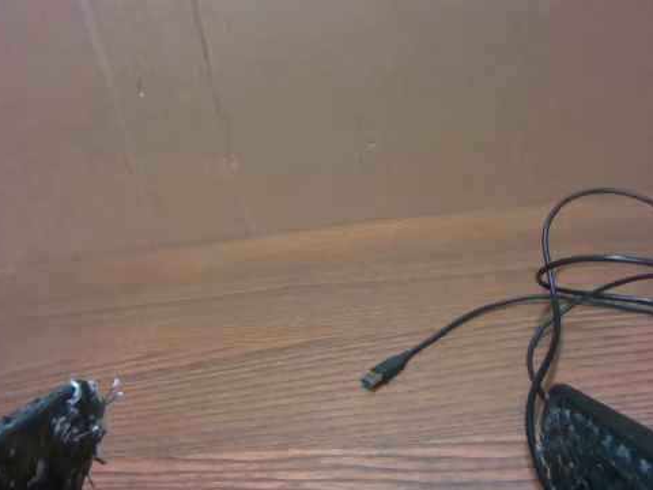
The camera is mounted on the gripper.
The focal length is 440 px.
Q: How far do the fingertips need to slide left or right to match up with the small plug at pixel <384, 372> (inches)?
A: right by 1.7 in
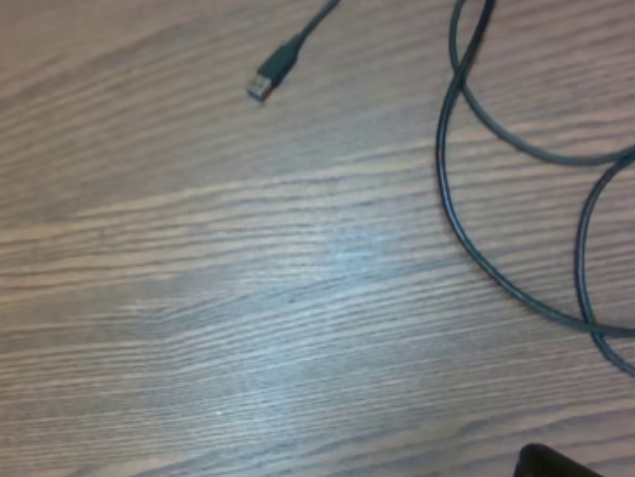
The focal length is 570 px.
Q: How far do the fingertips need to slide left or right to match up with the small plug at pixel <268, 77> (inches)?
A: right by 0.7 in
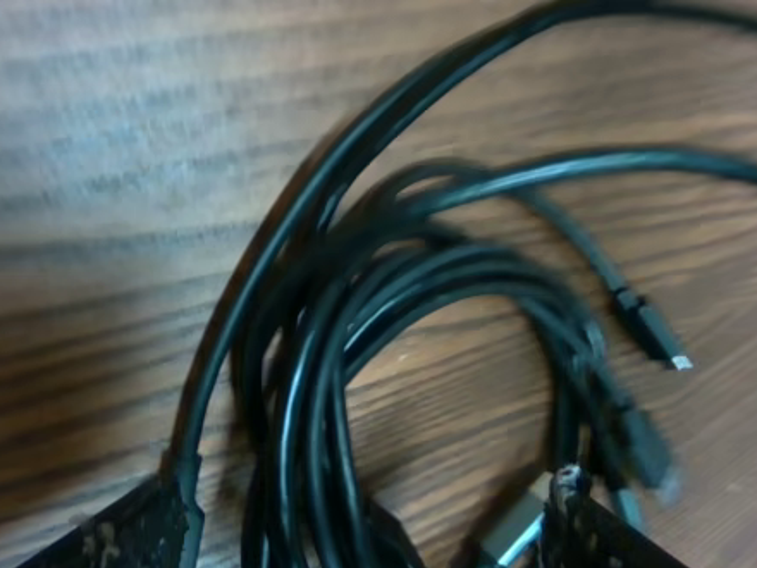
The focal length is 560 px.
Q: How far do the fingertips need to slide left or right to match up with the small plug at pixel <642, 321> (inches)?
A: right by 3.4 in
